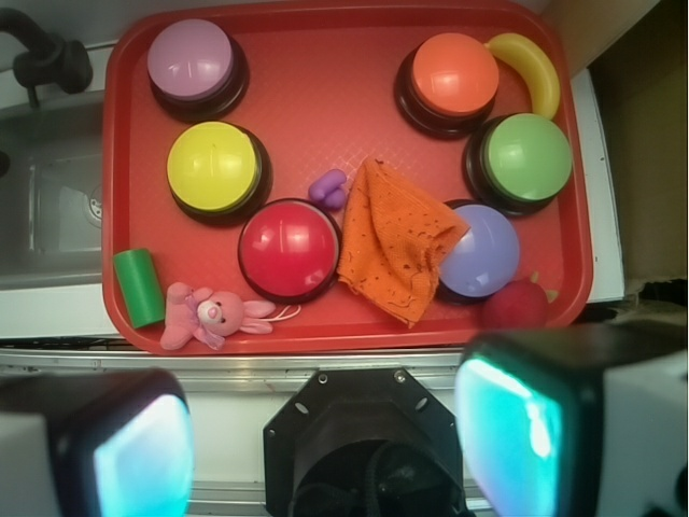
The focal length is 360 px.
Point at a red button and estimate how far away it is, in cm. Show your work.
Location: (289, 249)
Endpoints: (289, 198), (289, 303)
Apparent span = 303 - 198 = 105 px
Actual span ≈ 8.1 cm
Depth = focal length * actual span / apparent span = 360 * 8.1 / 105 = 27.8 cm
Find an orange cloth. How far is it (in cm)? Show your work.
Location: (393, 238)
Endpoints: (358, 294), (423, 191)
Apparent span = sqrt((423 - 358)^2 + (294 - 191)^2) = 122 px
Actual span ≈ 9.2 cm
Depth = focal length * actual span / apparent span = 360 * 9.2 / 122 = 27.1 cm
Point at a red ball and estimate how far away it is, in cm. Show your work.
Location: (517, 304)
Endpoints: (484, 305), (548, 302)
Apparent span = sqrt((548 - 484)^2 + (305 - 302)^2) = 64 px
Actual span ≈ 4.5 cm
Depth = focal length * actual span / apparent span = 360 * 4.5 / 64 = 25.3 cm
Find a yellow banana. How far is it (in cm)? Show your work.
Location: (530, 67)
Endpoints: (503, 33), (558, 109)
Apparent span = sqrt((558 - 503)^2 + (109 - 33)^2) = 94 px
Actual span ≈ 7.8 cm
Depth = focal length * actual span / apparent span = 360 * 7.8 / 94 = 29.9 cm
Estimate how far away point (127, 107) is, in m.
0.302
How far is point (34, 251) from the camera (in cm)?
29.4
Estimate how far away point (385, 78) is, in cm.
30.6
